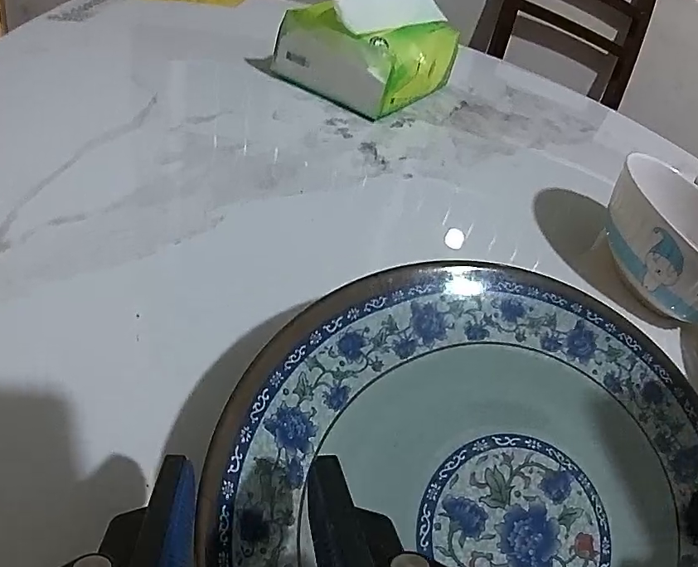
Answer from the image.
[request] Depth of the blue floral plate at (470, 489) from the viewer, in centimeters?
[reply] Roughly 15.7 centimetres
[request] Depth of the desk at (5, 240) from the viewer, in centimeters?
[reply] Roughly 19.9 centimetres
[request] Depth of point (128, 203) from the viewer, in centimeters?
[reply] Roughly 23.5 centimetres
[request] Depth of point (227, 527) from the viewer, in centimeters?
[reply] Roughly 11.7 centimetres
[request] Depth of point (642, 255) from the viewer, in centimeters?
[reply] Roughly 25.9 centimetres
